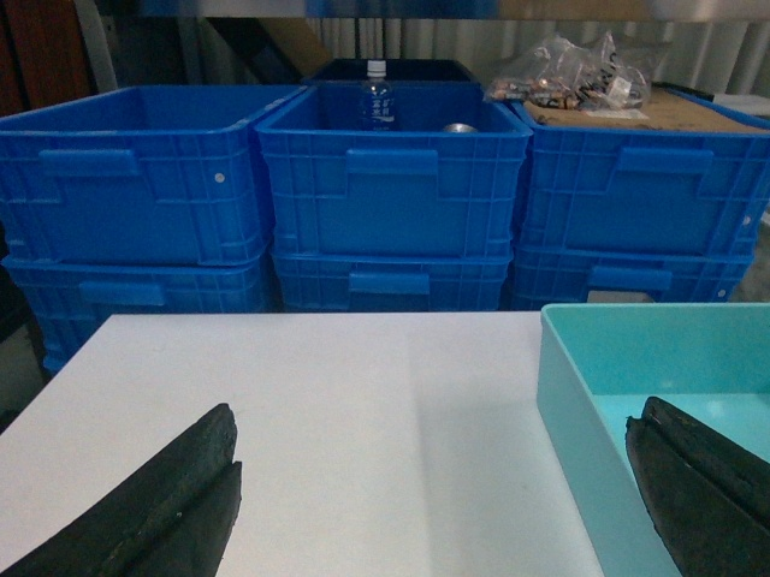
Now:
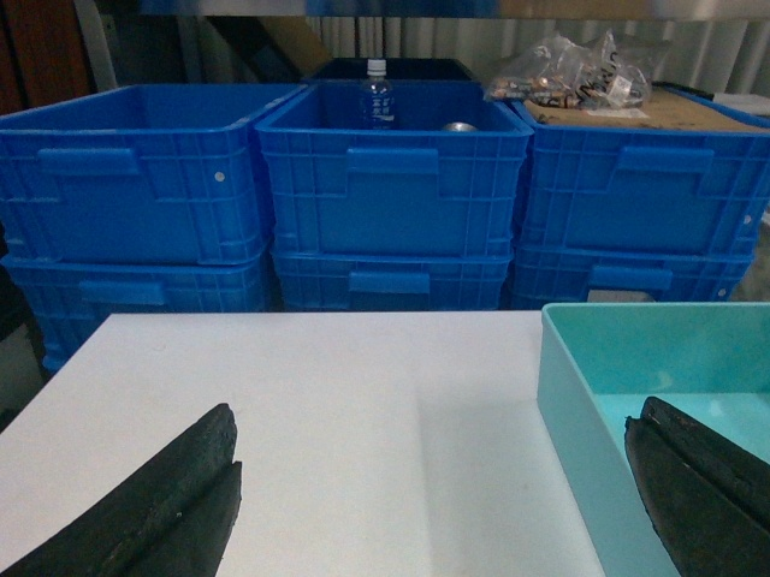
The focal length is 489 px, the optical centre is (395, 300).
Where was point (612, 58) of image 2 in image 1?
[612, 59]
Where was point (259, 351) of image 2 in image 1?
[259, 352]
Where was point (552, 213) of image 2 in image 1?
[552, 214]
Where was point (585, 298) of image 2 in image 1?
[585, 299]
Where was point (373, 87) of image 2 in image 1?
[373, 88]
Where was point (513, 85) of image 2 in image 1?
[512, 86]
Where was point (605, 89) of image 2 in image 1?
[605, 90]
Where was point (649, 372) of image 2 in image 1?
[648, 372]
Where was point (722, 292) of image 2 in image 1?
[722, 293]
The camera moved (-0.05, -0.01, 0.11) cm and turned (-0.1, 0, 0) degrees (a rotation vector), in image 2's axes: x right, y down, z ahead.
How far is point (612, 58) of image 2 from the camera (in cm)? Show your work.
Match in image 1: (612, 59)
Lens distortion: small
Without the rotation = (612, 59) rotated by (0.1, 0, 0) degrees = (612, 58)
Shift in x = 612 - 612 = 0 px, too small to triangulate
Depth ~ 75.7 cm
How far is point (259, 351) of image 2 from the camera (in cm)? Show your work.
Match in image 1: (259, 352)
Lens distortion: small
Without the rotation = (259, 352) rotated by (0.1, 0, 0) degrees = (259, 351)
Shift in x = 259 - 259 = 0 px, too small to triangulate
Depth ~ 53.5 cm
